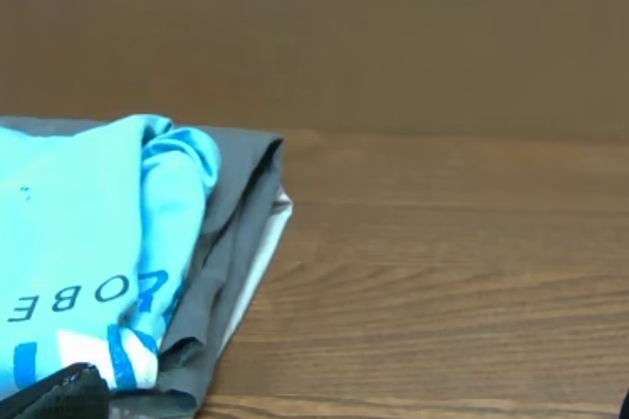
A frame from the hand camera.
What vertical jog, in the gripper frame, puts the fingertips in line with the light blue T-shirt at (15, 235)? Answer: down by 2.1 inches
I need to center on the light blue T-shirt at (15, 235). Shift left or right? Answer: left
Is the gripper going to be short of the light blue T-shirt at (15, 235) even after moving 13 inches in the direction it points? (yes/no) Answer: no
